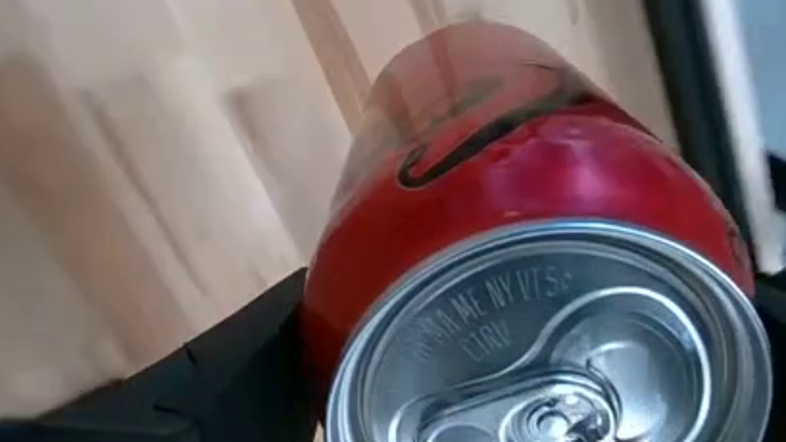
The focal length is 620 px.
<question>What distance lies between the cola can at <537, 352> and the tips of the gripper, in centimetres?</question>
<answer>The gap is 3.6 centimetres.</answer>
